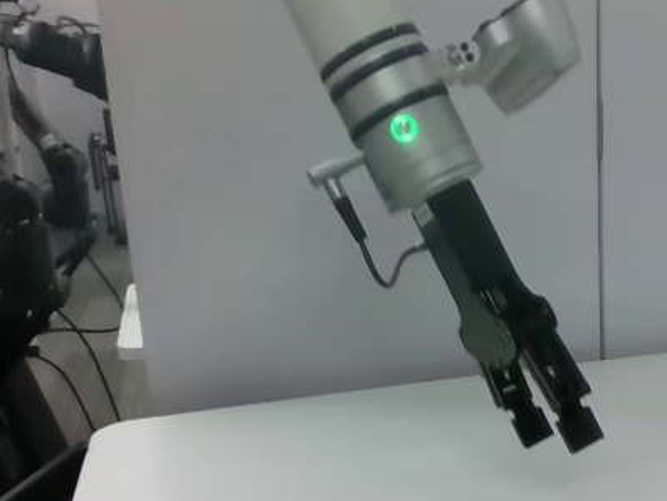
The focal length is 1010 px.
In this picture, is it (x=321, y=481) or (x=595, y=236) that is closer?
(x=321, y=481)

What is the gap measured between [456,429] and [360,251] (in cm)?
18.8

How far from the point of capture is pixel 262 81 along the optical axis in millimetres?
827

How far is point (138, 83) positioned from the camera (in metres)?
0.823

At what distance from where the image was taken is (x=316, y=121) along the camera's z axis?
0.838 meters

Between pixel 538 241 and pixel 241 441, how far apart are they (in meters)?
0.310

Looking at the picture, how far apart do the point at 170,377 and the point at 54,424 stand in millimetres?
1103

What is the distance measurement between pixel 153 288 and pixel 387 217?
204mm

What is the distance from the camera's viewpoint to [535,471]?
674mm

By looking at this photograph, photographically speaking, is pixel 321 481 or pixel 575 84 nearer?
pixel 321 481

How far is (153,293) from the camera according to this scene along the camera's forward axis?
2.845ft

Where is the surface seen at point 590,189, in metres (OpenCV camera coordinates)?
(0.222, -0.053, 0.871)

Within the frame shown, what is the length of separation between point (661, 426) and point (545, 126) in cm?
27.2

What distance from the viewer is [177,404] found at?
0.891 metres

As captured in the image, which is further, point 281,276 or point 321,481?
point 281,276

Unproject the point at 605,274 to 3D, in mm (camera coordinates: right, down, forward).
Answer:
(242, 21, 892)

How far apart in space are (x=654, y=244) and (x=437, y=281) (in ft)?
0.647

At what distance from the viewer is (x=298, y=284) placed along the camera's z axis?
872 millimetres

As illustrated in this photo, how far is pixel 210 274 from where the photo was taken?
866 millimetres

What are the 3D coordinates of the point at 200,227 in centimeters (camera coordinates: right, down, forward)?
(-10.9, -1.8, 85.5)

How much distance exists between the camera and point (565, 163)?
2.832 feet
